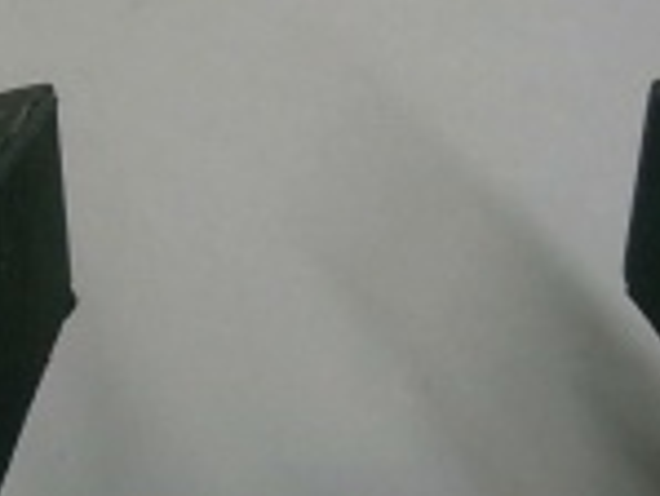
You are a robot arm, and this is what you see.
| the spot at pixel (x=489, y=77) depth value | 6.0 inches. |
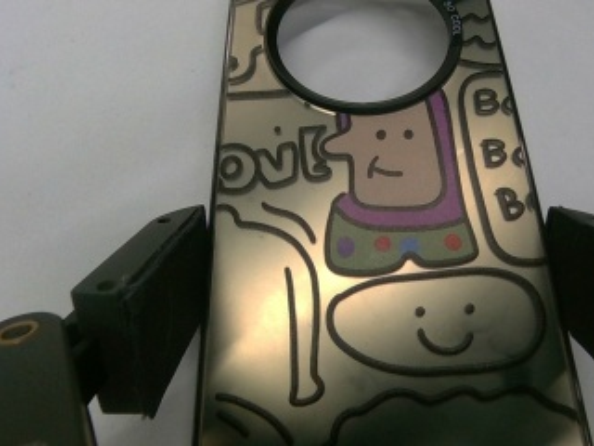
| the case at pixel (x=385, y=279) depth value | 3.1 inches. |
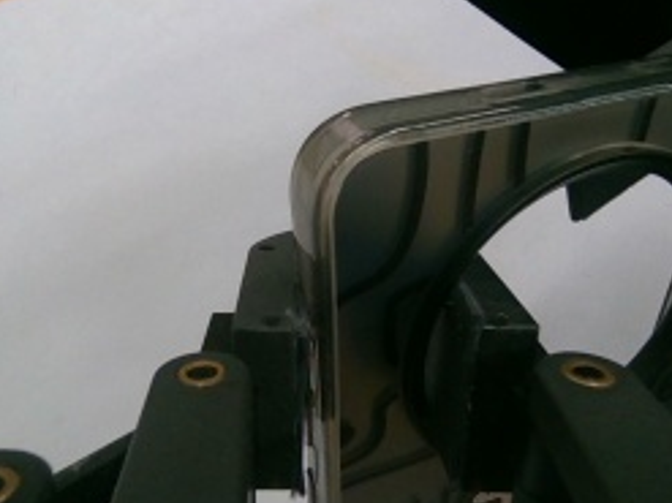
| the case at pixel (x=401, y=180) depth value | 2.4 inches. |
